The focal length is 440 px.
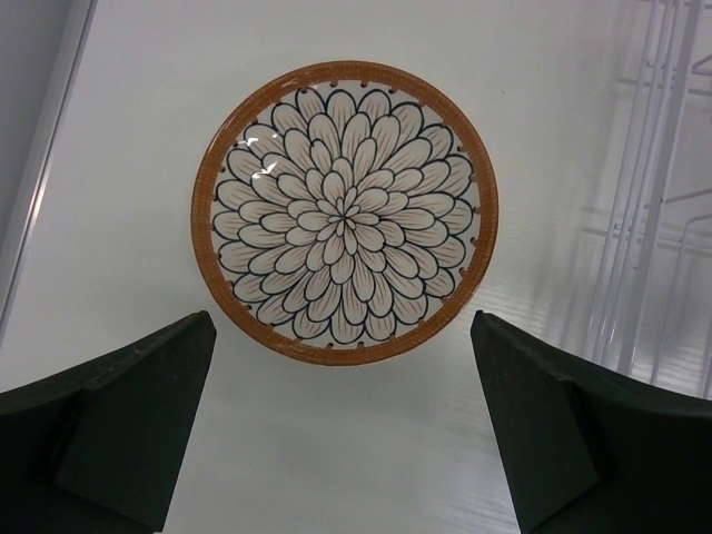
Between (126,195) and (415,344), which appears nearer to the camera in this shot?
(415,344)

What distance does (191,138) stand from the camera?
344 millimetres

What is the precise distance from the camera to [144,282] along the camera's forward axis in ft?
1.104

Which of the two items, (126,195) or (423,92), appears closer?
(423,92)

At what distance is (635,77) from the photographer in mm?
304

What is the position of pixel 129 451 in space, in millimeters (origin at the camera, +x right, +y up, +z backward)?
(-51, -40, -95)

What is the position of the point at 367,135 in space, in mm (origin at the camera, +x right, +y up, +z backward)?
(6, 95, -315)

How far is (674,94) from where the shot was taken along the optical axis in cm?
29.9

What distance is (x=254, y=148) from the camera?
1.033 ft

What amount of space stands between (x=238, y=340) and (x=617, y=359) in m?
0.263

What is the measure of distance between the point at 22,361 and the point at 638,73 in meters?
0.511

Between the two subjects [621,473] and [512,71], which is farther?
[512,71]

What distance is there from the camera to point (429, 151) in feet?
0.991

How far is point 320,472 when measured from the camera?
0.304m

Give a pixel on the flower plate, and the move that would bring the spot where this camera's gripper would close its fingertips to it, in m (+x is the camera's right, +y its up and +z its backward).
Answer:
[347,213], offset (-0.002, 0.057, -0.164)

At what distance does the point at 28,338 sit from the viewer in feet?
1.130

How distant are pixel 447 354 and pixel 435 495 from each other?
0.311ft

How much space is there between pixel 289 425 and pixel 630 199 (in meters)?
0.284

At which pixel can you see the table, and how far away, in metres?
(135, 111), 0.353 metres
